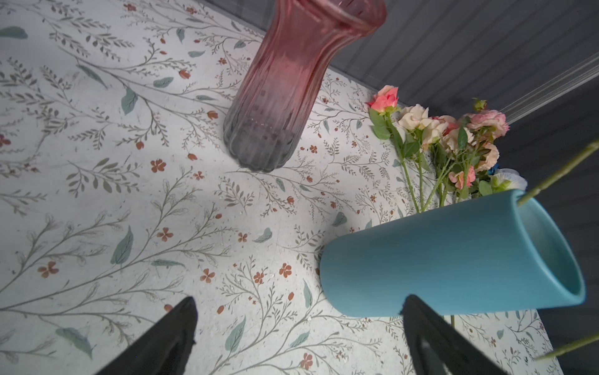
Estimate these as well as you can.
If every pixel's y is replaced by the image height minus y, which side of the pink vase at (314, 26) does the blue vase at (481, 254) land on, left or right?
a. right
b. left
a

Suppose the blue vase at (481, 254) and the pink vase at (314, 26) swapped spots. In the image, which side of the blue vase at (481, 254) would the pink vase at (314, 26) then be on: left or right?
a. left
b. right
b

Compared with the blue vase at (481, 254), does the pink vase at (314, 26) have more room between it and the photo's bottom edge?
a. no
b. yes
b

